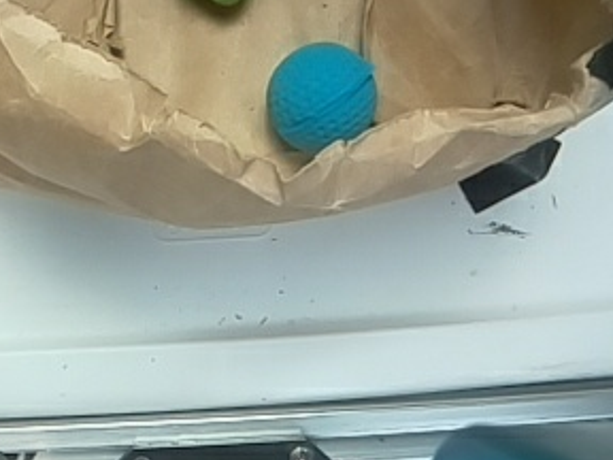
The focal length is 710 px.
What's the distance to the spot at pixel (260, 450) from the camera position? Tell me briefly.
Somewhere near 25.7 centimetres.
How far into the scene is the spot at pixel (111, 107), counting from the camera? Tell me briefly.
15.3 centimetres.
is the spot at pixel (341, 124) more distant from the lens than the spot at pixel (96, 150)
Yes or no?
yes
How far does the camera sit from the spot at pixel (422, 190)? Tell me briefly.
Close to 17.8 centimetres.
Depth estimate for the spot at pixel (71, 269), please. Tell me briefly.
The depth is 26.3 centimetres.
